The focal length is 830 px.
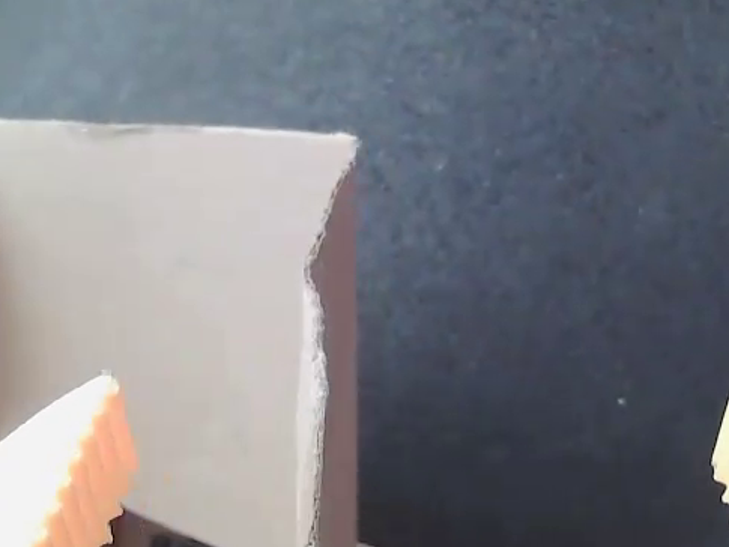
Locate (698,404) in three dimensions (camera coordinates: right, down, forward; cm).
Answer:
(12.0, 4.8, 27.7)

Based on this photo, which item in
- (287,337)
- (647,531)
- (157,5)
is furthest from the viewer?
(157,5)

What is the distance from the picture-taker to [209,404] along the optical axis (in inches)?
9.13

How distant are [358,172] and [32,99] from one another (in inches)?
9.59

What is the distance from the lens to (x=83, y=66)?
45.6 centimetres

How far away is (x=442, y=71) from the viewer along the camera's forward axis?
35.8cm

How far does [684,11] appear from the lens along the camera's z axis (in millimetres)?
319

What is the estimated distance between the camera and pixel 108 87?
17.32 inches

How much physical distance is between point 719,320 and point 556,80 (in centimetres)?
12.3

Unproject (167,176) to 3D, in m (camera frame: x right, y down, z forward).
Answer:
(-0.056, -0.027, 0.227)

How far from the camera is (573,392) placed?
0.298 metres

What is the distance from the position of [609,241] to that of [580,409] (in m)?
0.066

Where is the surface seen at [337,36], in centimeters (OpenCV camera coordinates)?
(-1.4, -11.4, 38.5)

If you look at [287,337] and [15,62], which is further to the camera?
[15,62]

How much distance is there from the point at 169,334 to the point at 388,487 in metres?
0.124

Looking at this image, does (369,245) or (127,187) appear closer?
(127,187)

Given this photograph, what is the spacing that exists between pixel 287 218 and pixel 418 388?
13.2 centimetres

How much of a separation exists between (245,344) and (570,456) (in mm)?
136

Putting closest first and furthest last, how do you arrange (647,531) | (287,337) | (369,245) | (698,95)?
(287,337) → (647,531) → (698,95) → (369,245)

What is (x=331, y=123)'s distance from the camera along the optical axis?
37.2cm

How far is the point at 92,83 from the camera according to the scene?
447 mm

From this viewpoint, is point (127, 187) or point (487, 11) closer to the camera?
point (127, 187)

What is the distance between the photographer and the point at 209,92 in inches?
16.04
